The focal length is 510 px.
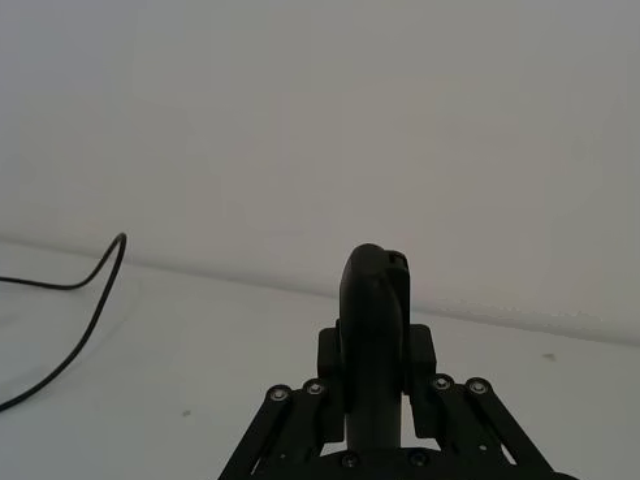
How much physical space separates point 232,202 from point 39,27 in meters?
0.21

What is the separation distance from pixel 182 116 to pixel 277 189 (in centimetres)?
9.8

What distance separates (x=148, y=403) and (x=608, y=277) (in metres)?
0.34

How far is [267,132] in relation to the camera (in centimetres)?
41.4

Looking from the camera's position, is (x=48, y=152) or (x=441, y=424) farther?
(x=48, y=152)

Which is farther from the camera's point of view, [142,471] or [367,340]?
[142,471]

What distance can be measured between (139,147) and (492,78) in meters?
0.30

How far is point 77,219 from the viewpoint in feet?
1.67

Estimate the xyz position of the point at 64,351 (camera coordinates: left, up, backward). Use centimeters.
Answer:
(17.6, -7.7, -36.4)

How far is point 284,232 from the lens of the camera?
0.45 meters

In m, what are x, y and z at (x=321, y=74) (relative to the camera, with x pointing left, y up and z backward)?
(-0.002, 0.123, -0.381)

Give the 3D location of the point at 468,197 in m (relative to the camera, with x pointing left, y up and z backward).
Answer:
(-0.115, 0.033, -0.388)

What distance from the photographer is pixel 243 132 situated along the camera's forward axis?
0.42m

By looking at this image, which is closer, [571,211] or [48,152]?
[571,211]

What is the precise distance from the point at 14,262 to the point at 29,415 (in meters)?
0.20

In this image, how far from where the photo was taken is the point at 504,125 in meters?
0.36

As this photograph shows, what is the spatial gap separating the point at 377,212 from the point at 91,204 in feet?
0.90

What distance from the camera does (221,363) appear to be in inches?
13.88

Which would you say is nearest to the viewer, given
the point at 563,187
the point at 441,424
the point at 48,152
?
the point at 441,424

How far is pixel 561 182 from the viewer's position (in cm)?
36.4

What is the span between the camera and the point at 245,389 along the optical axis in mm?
333

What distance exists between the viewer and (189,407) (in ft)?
1.05

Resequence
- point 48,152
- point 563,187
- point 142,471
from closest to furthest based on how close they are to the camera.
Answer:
1. point 142,471
2. point 563,187
3. point 48,152
